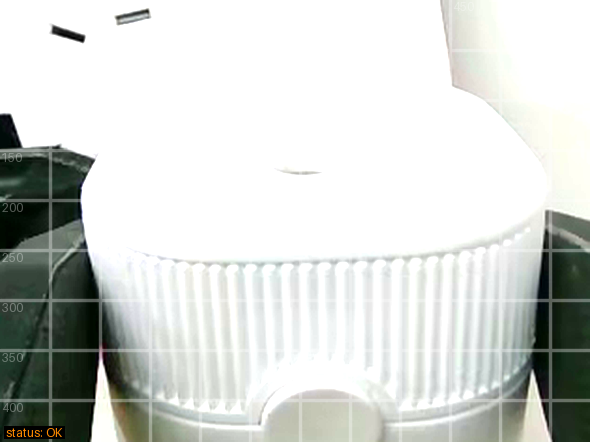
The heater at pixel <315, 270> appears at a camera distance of 76 millimetres.
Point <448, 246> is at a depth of 77 millimetres.
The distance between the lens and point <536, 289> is 90 millimetres.
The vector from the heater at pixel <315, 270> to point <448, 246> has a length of 14 millimetres.
